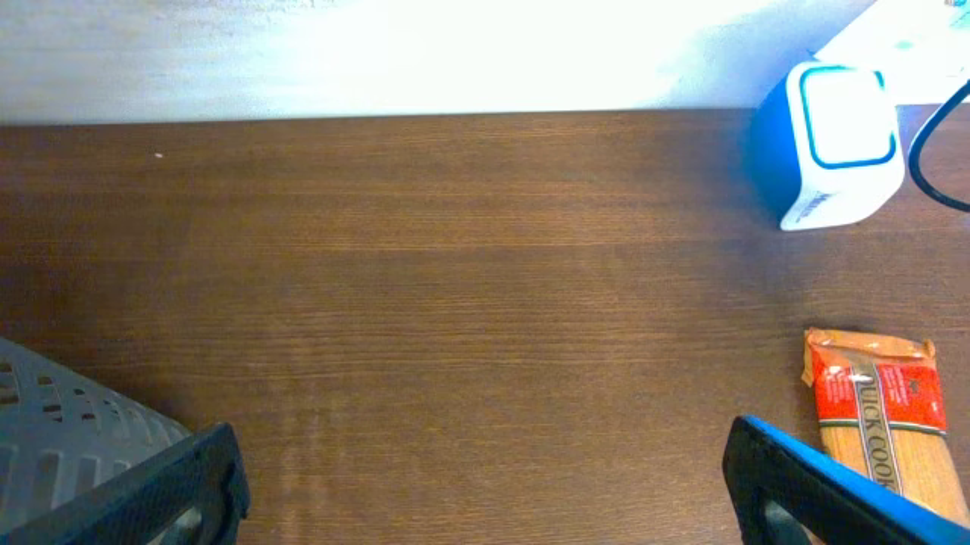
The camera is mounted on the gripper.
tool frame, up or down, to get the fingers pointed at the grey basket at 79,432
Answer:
down
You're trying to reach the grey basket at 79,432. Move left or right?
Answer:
left
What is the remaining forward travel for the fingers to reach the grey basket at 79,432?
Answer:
approximately 0.093 m
